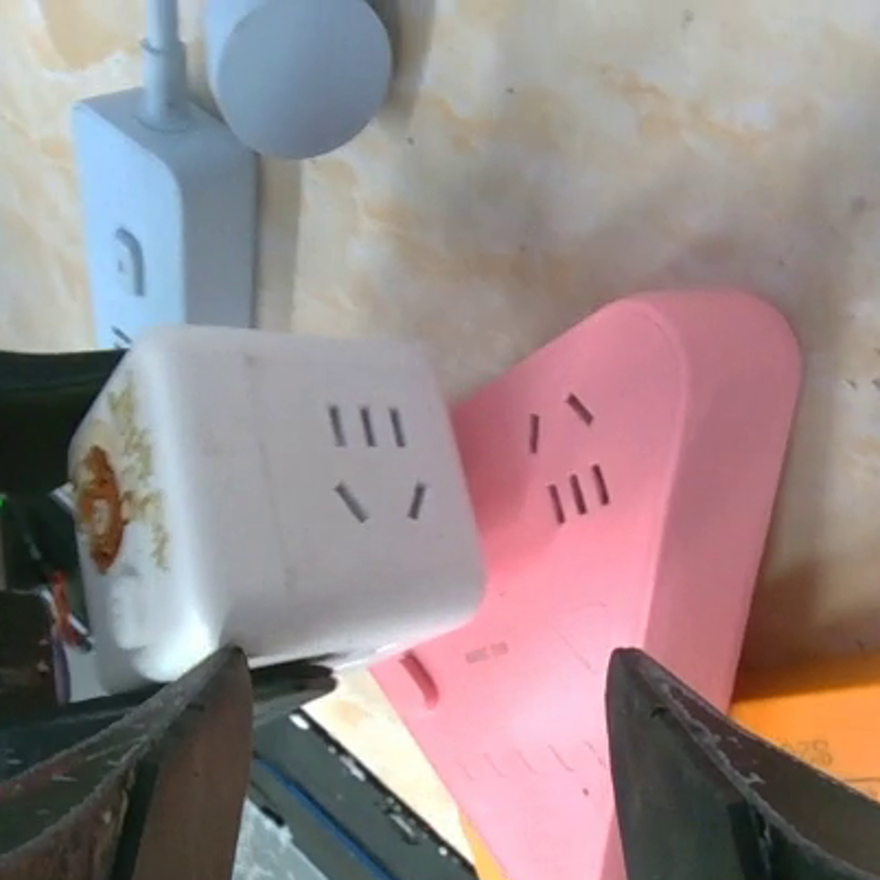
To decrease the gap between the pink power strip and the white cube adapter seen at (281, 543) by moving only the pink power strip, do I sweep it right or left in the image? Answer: left
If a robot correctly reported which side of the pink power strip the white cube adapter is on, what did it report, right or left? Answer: left
